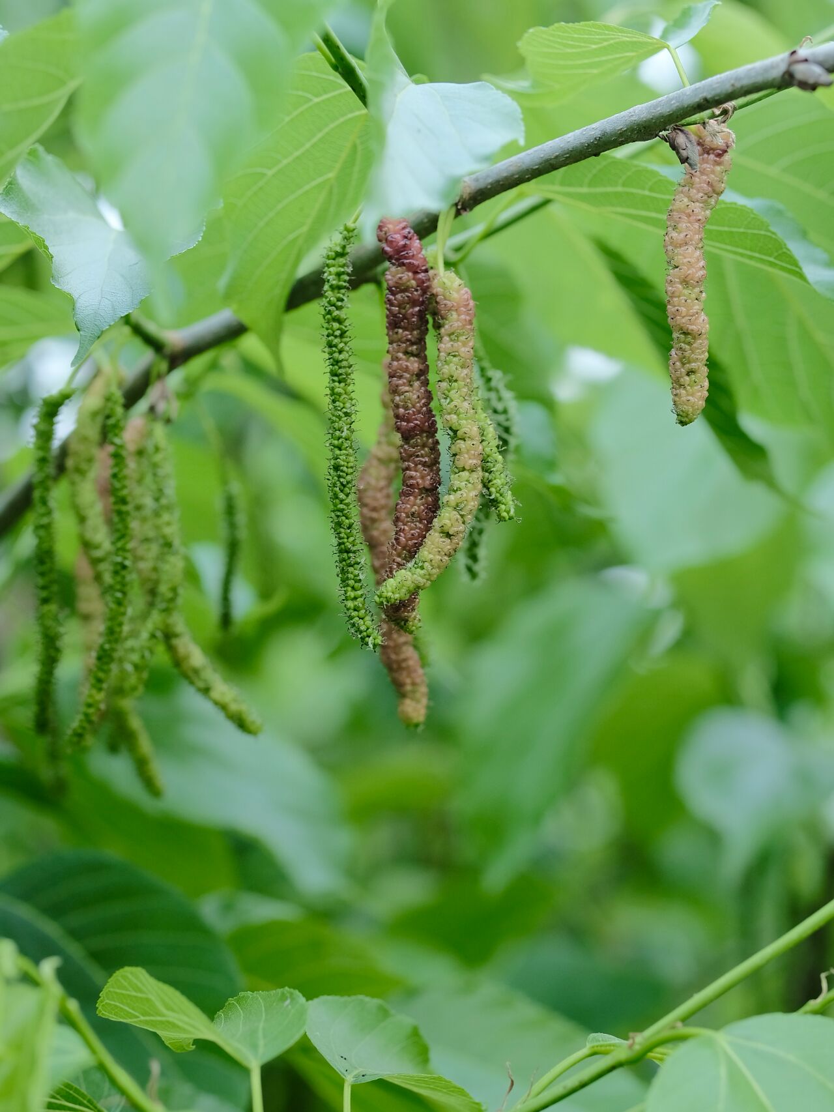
1. Quick one: is the drooping fruit cluster at [414, 450] under 4.8cm wide? Answer yes or no.
yes
2. I'd like to know the width of the long mulberry fruit at [410, 403].
around 0.8cm
3. What's your best estimate of how long the long mulberry fruit at [410, 403] is?
around 8.2cm
4. How distant is the ripening mulberry at [345, 438] from the long mulberry fruit at [410, 403]?
around 1.5cm
